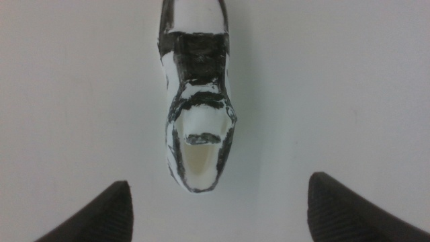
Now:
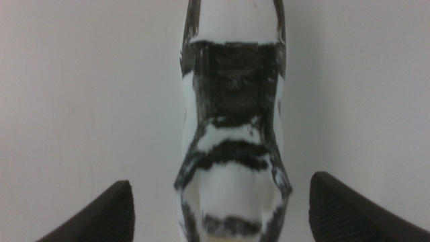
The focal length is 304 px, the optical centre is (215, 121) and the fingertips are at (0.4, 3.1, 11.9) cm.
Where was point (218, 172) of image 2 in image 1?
[195, 110]
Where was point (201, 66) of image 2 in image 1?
[178, 48]
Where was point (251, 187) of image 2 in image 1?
[214, 118]
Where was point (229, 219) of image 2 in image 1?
[203, 134]
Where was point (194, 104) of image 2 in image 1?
[176, 72]
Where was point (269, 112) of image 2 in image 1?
[222, 75]
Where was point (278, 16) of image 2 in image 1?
[224, 16]
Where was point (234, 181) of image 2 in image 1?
[205, 115]
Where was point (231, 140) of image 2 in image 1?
[201, 92]
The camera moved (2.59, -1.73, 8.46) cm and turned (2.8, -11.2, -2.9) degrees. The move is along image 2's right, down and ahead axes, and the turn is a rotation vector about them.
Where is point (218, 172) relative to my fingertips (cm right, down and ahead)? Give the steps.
Match in image 1: (195, 110)
Lens distortion: small
With the camera's turn undone = (195, 110) rotated by (-2.8, 11.2, 2.9) degrees = (255, 125)
Disparity in y = 125 - 172 = -47 px
Pixels from centre = 125 - 121 = 4 px
Depth = (focal length × move down - pixels from centre × move ahead) / disparity = (304 × (-1.73) - 4 × 8.46) / (-47) = (-525.92 - 33.84) / (-47) = -559.76 / (-47) = 11.9 cm
Right of the camera = (x - centre x) × depth / focal length = (218 - 215) × 11.9 / 304 = 0.1 cm
Down from the camera = (y - centre y) × depth / focal length = (172 - 121) × 11.9 / 304 = 2.0 cm
From the fingertips = (right, down, depth) - fingertips = (0.1, 2.0, 11.9) - (0.4, 3.1, 11.9) = (-0.3, -1.1, 0.0) cm
Would the fingertips close on that exact spot? maybe
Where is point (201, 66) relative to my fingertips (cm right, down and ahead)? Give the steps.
Match in image 1: (178, 48)
Lens distortion: small
With the camera's turn undone = (178, 48) rotated by (-2.8, 11.2, 2.9) degrees = (241, 64)
Disparity in x = 241 - 201 = 40 px
Pixels from centre = 241 - 215 = 26 px
Depth = (focal length × move right - pixels from centre × move ahead) / disparity = (304 × 2.59 - 26 × 8.46) / 40 = (787.36 - 219.96) / 40 = 567.4 / 40 = 14.2 cm
Right of the camera = (x - centre x) × depth / focal length = (201 - 215) × 14.2 / 304 = -0.7 cm
Down from the camera = (y - centre y) × depth / focal length = (66 - 121) × 14.2 / 304 = -2.6 cm
From the fingertips = (right, down, depth) - fingertips = (-0.7, -2.6, 14.2) - (0.4, 3.1, 11.9) = (-1.1, -5.7, 2.3) cm
Would the fingertips close on that exact spot? no
